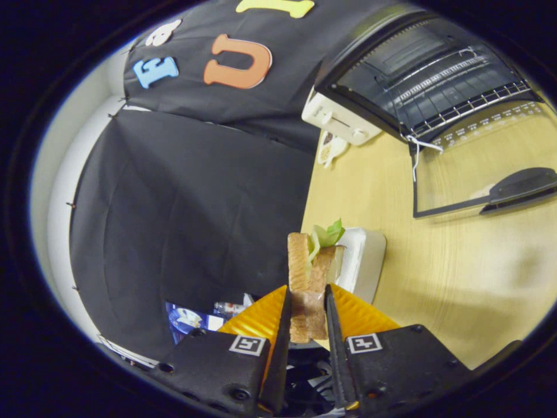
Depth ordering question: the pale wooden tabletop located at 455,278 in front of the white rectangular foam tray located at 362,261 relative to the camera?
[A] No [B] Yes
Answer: B
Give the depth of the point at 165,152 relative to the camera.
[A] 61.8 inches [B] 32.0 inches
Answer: B
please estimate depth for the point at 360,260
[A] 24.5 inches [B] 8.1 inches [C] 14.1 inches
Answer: B
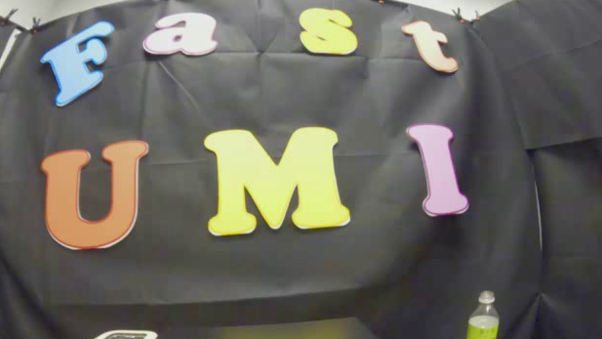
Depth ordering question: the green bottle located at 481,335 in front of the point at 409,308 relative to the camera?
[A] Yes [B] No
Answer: A
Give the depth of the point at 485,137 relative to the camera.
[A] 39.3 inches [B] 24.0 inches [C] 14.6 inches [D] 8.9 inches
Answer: A
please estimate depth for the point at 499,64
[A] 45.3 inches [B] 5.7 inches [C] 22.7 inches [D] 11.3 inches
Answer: A
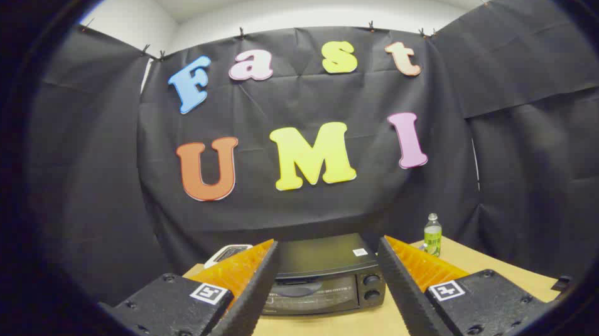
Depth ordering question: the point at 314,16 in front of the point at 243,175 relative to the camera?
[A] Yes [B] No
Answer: B
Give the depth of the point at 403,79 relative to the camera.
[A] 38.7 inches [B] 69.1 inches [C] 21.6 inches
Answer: A
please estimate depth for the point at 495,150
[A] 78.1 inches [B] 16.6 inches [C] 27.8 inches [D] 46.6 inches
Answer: C
